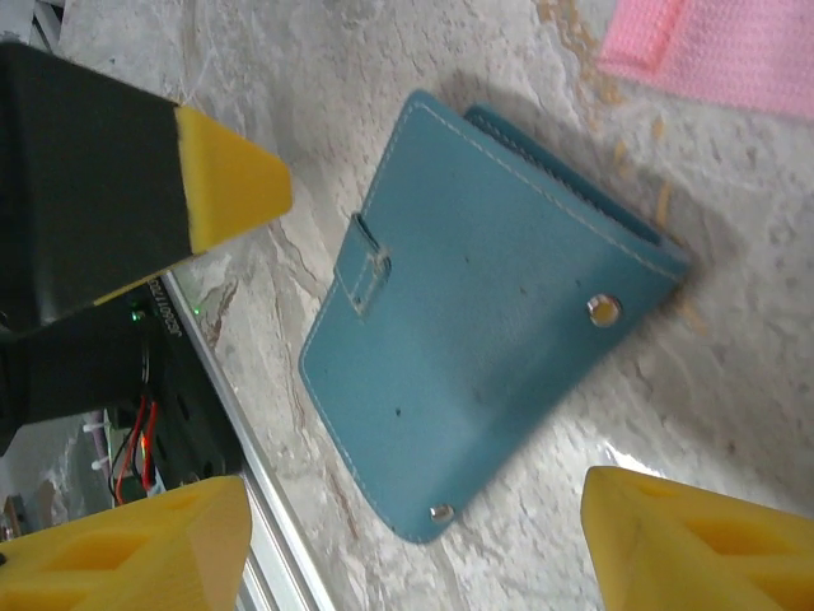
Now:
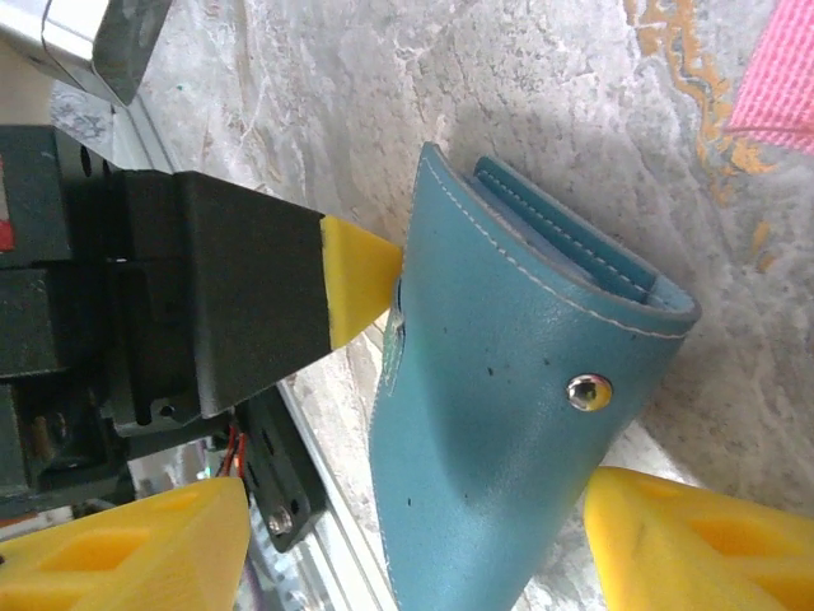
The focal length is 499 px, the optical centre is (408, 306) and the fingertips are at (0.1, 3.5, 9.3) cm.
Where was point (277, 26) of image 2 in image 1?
[229, 2]
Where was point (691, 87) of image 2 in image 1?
[573, 45]
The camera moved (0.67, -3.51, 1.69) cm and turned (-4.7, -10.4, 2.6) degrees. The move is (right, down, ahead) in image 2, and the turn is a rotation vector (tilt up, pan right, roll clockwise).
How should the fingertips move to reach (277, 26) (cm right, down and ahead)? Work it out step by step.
Same point in image 1: (229, 2)
Lens distortion: small
With the camera's turn undone = (229, 2) rotated by (4.7, 10.4, -2.6) degrees = (305, -33)
Disparity in y = -33 − 26 = -59 px
Pixels from centre = -33 − 306 = -339 px
Depth = (focal length × move down − pixels from centre × move ahead) / disparity = (499 × (-3.51) − (-339) × 1.69) / (-59) = (-1751.49 − (-572.91)) / (-59) = -1178.58 / (-59) = 20.0 cm
Right of the camera ≈ -5.3 cm
Down from the camera ≈ -11.4 cm
From the fingertips = (right, down, depth) − fingertips = (-5.3, -11.4, 20.0) − (0.1, 3.5, 9.3) = (-5.4, -14.9, 10.7) cm
If I closed now, would that point be between the fingertips? no
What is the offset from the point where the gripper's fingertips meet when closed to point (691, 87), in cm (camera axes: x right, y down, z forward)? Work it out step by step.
Same point in image 1: (573, 45)
Lens distortion: small
With the camera's turn undone = (573, 45) rotated by (4.7, 10.4, -2.6) degrees = (678, -45)
Disparity in y = -45 − 87 = -132 px
Pixels from centre = -45 − 306 = -351 px
Depth = (focal length × move down − pixels from centre × move ahead) / disparity = (499 × (-3.51) − (-351) × 1.69) / (-132) = (-1751.49 − (-593.19)) / (-132) = -1158.3 / (-132) = 8.8 cm
Right of the camera = (x − centre x) × depth / focal length = (691 − 408) × 8.8 / 499 = 5.0 cm
Down from the camera = (y − centre y) × depth / focal length = (87 − 306) × 8.8 / 499 = -3.9 cm
From the fingertips = (right, down, depth) − fingertips = (5.0, -3.9, 8.8) − (0.1, 3.5, 9.3) = (4.9, -7.4, -0.5) cm
If I closed now, would that point be between the fingertips? no
